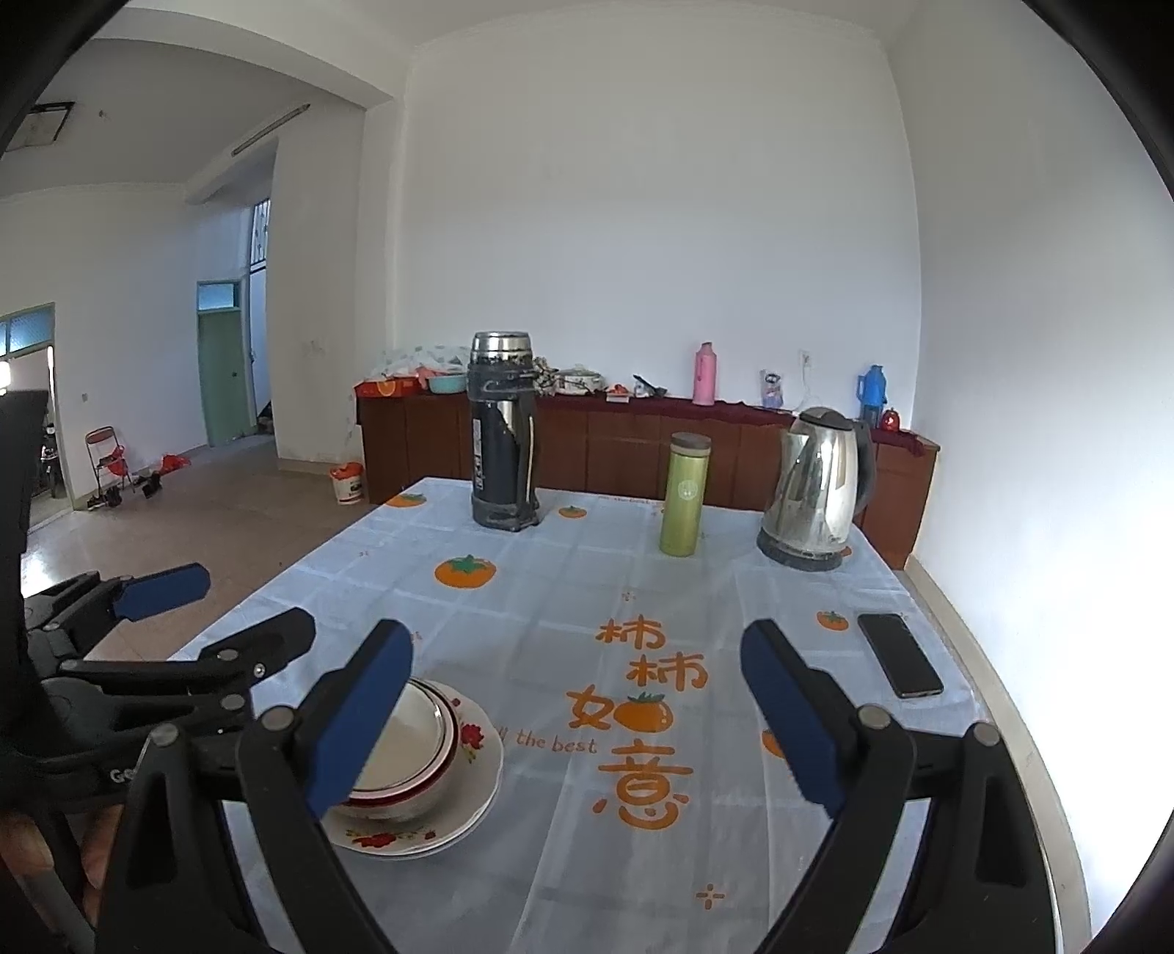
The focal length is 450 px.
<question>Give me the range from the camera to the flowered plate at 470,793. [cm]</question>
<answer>~26.5 centimeters</answer>
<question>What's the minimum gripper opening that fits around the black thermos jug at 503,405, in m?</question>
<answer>~0.106 meters</answer>
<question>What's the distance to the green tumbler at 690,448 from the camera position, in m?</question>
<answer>~0.638 meters</answer>
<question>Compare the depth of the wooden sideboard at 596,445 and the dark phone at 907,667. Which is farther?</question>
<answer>the wooden sideboard</answer>
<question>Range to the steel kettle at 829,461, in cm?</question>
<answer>~61.4 centimeters</answer>
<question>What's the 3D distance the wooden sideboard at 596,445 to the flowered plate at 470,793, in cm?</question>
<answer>~225.5 centimeters</answer>
